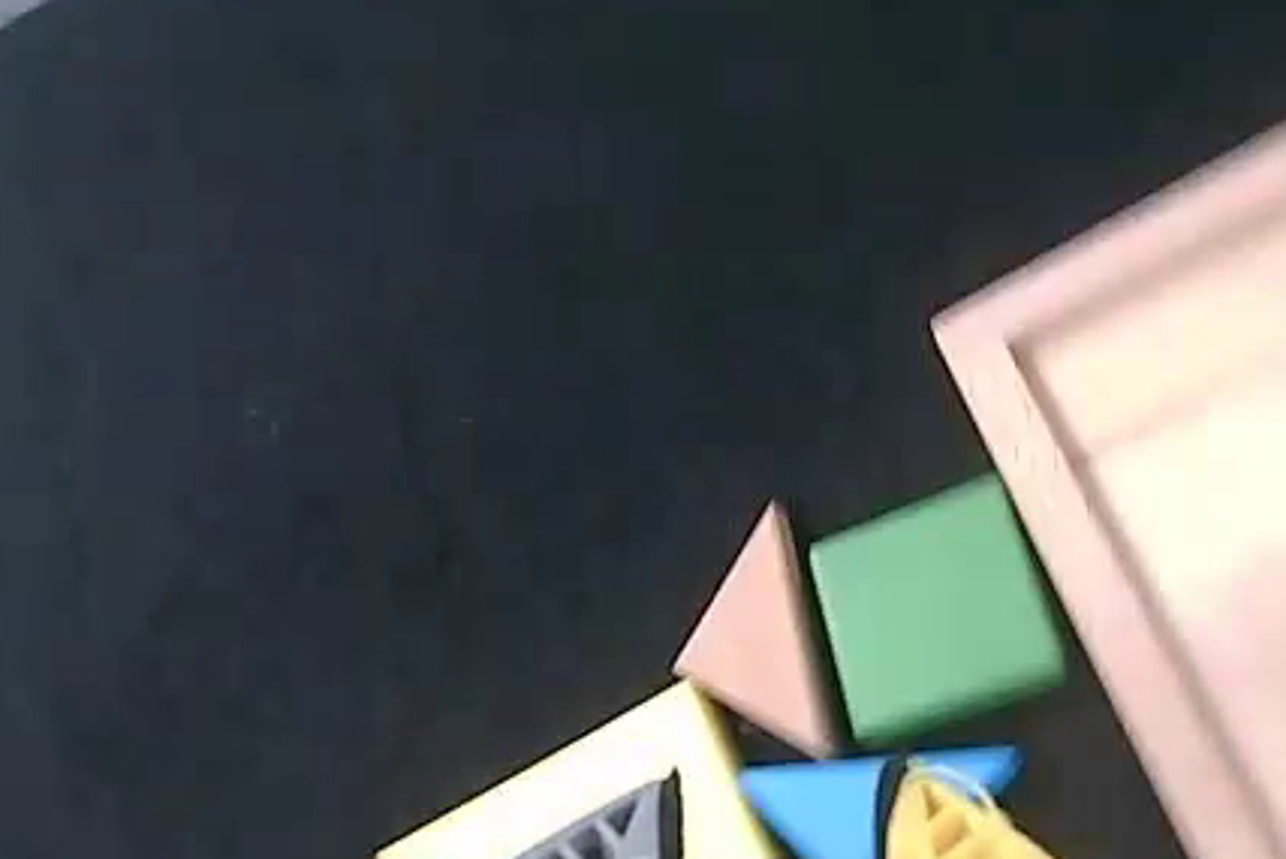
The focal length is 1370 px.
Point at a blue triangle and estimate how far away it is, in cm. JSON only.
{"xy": [820, 818], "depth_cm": 22.8}
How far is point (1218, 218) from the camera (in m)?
0.23
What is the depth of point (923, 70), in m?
0.27
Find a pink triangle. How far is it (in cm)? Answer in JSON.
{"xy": [760, 652], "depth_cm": 24.3}
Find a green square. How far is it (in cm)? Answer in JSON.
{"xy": [932, 607], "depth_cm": 23.0}
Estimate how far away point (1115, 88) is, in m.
0.25
